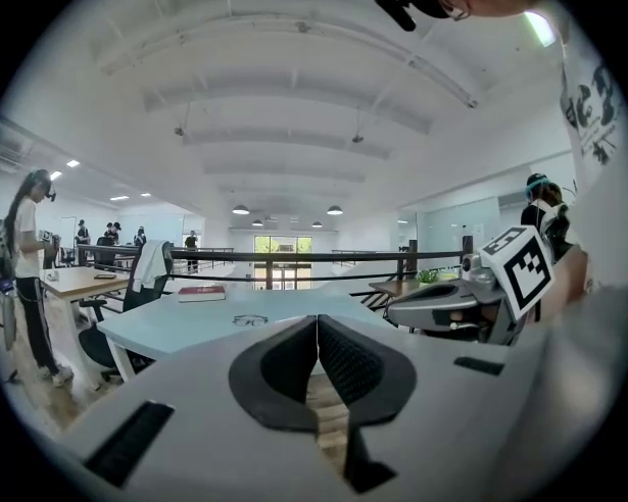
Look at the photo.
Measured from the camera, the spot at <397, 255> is 1636 mm away.
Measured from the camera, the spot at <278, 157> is 4126 mm away.
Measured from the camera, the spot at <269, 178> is 4994 mm away.
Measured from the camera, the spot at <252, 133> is 3097 mm away.
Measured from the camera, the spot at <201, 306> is 704 mm away.
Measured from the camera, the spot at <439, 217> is 4288 mm away.
